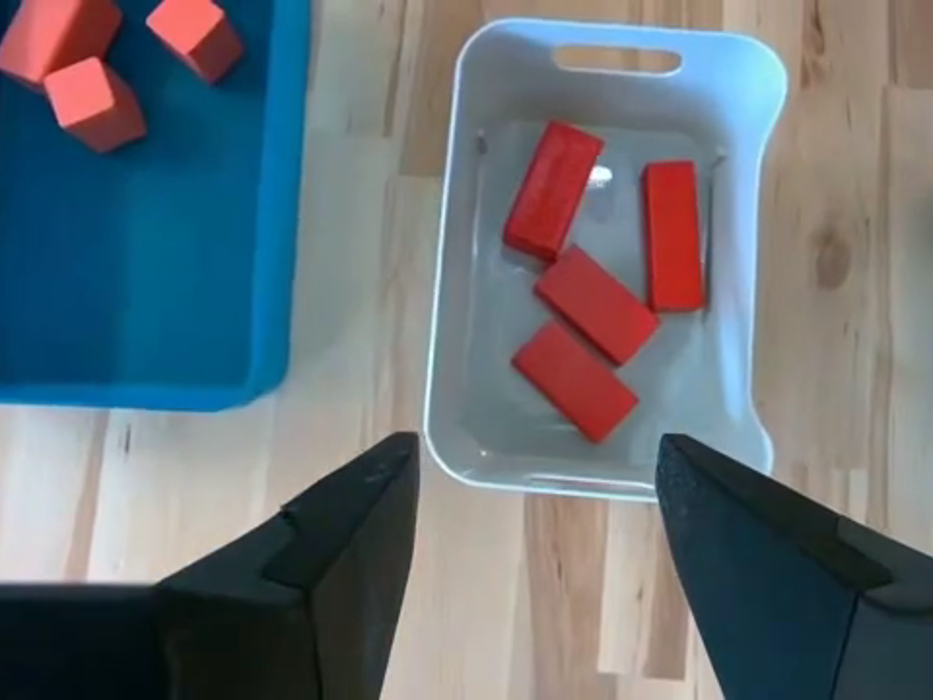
If the image were flipped so that up becomes down, which side of the red bar block near (671, 195) would the orange block near (63, 30) be on, right or left?
left

Would rotating the camera to the left push the red bar block near (671, 195) further from the centre of view?
yes

On a round trip from its current spot to the orange block near (63, 30) and back, does the gripper's return leg head left in the camera view?
no

